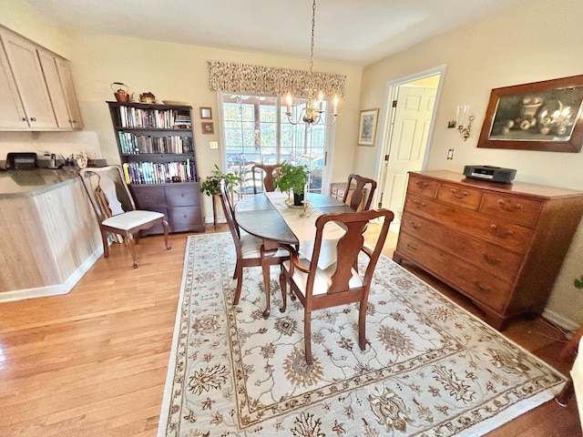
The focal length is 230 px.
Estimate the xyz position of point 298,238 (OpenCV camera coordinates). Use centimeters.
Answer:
(5, 13, 155)

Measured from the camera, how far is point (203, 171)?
3.62 meters

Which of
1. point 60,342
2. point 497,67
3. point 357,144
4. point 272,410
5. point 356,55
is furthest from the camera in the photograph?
point 357,144

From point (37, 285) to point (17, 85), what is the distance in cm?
184

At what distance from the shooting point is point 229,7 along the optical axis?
2.14m

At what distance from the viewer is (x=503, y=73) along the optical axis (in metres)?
2.06

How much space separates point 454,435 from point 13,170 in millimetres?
4267

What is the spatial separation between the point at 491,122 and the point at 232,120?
3150 millimetres

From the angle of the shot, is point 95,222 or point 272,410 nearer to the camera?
point 272,410

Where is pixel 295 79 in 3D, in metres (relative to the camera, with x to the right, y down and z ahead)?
(0.06, -2.12, 3.57)

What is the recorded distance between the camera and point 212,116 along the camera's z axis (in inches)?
135

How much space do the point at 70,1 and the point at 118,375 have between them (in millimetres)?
3146

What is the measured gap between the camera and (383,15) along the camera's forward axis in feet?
7.32

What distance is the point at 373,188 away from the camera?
2090 millimetres

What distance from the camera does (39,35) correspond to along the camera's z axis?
235 cm

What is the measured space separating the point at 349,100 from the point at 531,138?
267 cm

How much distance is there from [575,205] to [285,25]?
9.65ft

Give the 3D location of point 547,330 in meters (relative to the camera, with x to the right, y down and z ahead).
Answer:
(1.97, 0.86, 1.79)

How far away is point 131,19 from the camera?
2434 mm

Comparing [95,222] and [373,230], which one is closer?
[95,222]

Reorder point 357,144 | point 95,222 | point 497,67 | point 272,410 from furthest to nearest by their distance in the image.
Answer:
point 357,144
point 95,222
point 497,67
point 272,410

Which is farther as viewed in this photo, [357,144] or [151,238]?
[357,144]

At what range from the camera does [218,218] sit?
3.86m
